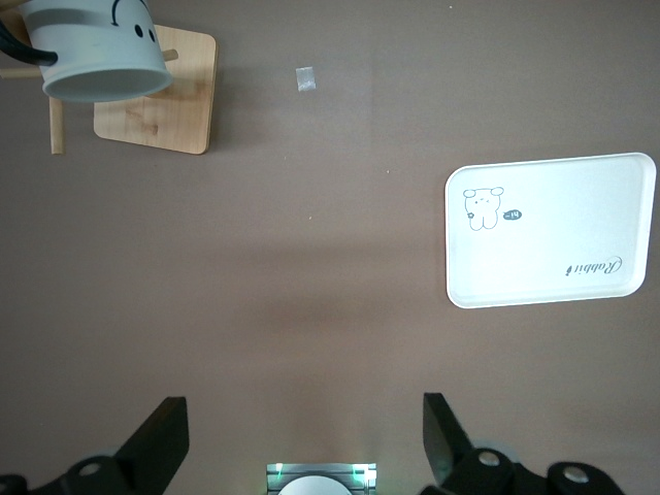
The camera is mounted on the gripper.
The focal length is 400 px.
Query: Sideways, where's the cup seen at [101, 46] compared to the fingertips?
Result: Approximately 15.5 centimeters to the left.
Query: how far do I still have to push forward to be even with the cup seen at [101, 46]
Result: Approx. 13.6 centimeters.
